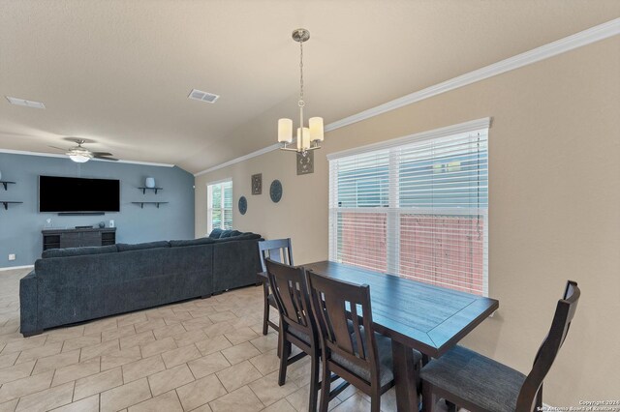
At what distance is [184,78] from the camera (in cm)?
266

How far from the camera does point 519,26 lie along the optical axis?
5.61 ft

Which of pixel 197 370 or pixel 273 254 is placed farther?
pixel 273 254

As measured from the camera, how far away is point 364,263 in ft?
10.3

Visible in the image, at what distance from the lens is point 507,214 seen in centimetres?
203

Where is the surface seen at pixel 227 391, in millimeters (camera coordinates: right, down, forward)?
(-628, 1405, 1991)

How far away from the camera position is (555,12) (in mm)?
1580

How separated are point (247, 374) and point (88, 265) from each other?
2375 millimetres

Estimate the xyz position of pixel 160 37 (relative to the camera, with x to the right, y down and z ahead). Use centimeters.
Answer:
(-114, -128, 199)

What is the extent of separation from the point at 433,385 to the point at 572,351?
3.64ft

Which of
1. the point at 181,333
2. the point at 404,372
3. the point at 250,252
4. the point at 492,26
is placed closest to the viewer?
the point at 404,372

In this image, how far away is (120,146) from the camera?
5.55 m

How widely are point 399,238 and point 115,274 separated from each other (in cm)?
343

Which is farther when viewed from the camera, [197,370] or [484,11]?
[197,370]

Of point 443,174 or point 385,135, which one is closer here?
point 443,174

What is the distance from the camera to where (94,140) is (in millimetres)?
5051

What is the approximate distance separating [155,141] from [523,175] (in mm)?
5758

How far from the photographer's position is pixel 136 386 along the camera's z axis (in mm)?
2037

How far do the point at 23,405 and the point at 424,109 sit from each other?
156 inches

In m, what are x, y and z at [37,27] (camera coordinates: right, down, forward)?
(-1.95, -1.28, 1.88)

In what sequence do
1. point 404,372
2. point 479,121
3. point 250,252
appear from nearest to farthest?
point 404,372 < point 479,121 < point 250,252

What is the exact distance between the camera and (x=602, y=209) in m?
1.64

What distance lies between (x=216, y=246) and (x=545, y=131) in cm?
396
